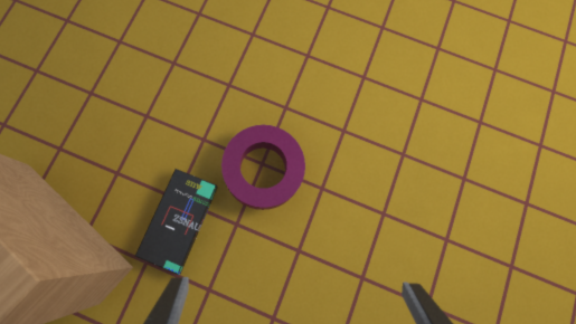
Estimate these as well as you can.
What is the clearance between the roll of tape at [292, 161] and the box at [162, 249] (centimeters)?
0.6 centimetres
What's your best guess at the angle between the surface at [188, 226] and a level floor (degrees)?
0°
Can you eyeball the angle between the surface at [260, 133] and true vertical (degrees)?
90°
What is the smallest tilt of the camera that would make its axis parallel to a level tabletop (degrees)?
78°
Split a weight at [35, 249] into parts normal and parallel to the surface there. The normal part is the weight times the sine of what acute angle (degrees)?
0°
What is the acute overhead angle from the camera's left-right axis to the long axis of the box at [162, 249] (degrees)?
69°
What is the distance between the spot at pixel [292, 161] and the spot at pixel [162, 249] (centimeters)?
10.3 centimetres
